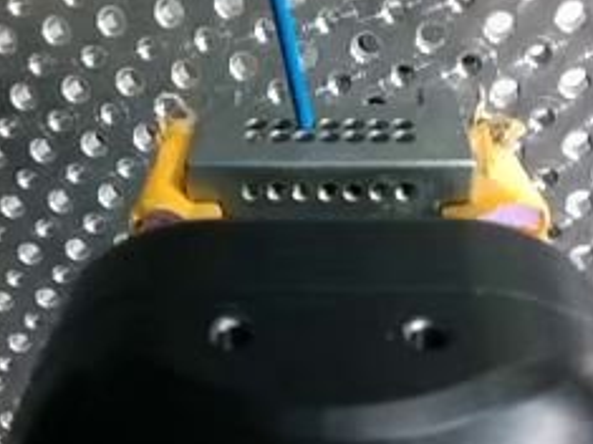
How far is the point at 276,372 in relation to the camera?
0.231ft

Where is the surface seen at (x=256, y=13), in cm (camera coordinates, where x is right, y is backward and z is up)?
(-1.3, -23.4, 6.5)

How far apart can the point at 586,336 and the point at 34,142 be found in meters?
0.23

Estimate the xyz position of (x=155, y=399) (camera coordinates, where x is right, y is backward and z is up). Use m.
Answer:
(-0.013, -0.070, -0.016)

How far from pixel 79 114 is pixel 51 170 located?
0.03 m

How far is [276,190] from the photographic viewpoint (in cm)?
13.0

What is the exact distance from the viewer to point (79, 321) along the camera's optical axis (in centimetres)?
8.1

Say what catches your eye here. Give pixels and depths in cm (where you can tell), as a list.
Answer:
- blue cable (276, 11)
- grey connector (334, 192): 12.9 cm

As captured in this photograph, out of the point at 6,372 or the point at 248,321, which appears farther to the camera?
the point at 6,372

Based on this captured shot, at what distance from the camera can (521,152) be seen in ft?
0.78

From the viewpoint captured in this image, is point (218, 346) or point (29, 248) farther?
point (29, 248)

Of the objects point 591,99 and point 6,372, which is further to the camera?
point 6,372

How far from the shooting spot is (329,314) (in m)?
0.08

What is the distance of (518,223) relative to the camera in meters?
0.12

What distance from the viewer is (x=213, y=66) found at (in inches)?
9.62

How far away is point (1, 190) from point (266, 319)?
233 mm

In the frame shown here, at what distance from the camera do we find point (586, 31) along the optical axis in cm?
21.8

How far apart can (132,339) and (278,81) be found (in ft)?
0.58
